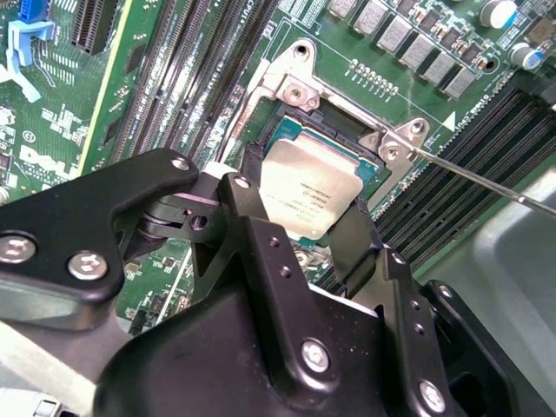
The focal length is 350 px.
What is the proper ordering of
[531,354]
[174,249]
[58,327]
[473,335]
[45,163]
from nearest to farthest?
[58,327]
[473,335]
[531,354]
[45,163]
[174,249]

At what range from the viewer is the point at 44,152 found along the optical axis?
15.0 centimetres

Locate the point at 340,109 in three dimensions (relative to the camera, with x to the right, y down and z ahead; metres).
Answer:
(0.025, -0.037, 0.134)

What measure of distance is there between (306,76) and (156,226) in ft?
0.247

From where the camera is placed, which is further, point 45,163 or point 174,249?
point 174,249

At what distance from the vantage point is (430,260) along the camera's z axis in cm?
18.0

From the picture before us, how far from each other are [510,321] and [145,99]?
173mm

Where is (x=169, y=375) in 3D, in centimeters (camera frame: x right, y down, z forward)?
(-1.7, 2.7, 5.5)

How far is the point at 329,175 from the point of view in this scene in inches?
5.60

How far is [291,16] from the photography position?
11.8cm

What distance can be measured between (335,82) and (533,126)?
3.22 inches

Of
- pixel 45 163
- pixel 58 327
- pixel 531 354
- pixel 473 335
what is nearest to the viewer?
pixel 58 327

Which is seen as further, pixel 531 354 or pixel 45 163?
pixel 45 163

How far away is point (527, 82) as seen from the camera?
121 millimetres

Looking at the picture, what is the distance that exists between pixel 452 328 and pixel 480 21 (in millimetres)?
103

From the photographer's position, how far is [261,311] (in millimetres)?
71

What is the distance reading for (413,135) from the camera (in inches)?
5.55

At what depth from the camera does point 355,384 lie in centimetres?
7.1

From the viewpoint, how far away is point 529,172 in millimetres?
148

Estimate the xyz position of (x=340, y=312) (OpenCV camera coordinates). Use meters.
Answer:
(0.016, 0.027, 0.088)

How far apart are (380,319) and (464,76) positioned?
0.298 ft

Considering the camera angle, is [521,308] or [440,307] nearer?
[440,307]
